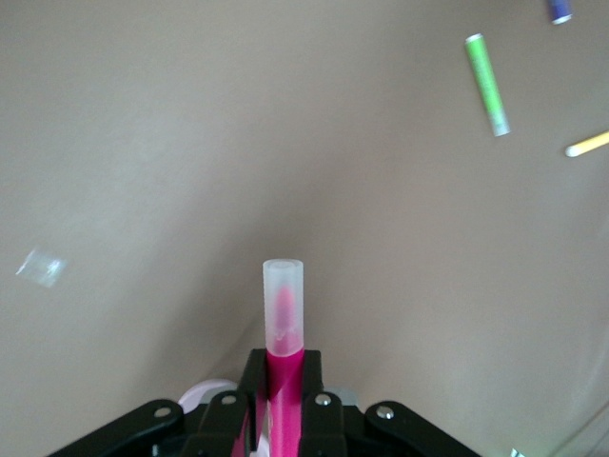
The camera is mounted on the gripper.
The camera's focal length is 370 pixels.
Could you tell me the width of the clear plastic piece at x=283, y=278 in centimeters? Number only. 1.5
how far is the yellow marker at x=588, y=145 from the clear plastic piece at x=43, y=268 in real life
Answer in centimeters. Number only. 71.0
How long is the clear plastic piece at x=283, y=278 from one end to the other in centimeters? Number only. 3.8
